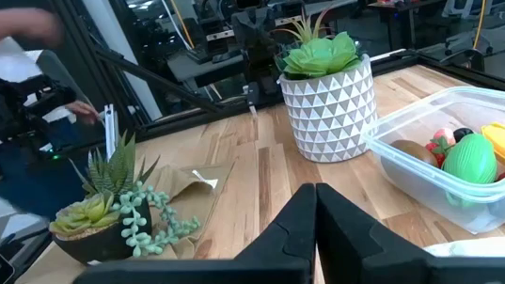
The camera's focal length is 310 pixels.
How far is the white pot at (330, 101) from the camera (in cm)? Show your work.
Real span ≈ 12.1 cm
Opposite edges: (291, 123), (375, 102)
Apparent span = sqrt((375 - 291)^2 + (123 - 102)^2) = 87 px
Distance = focal length * real span / apparent span = 310 * 12.1 / 87 = 43.1 cm
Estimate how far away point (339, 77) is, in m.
0.383
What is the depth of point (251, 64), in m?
0.708
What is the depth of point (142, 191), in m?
0.363
